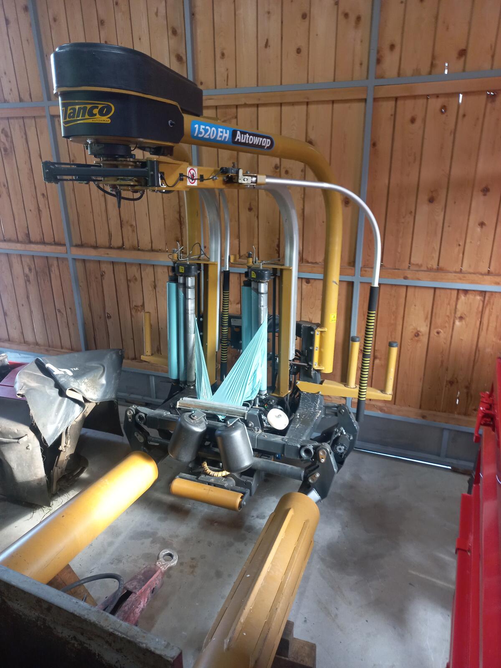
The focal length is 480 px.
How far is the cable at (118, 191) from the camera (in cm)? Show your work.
Edges: (94, 184), (144, 193)
True size ≈ 21.6 cm
Apparent size = √((144 - 94)² + (193 - 184)²) = 51 px
Distance from the camera = focal length × true size / apparent size = 480 × 21.6 / 51 = 203.3 cm
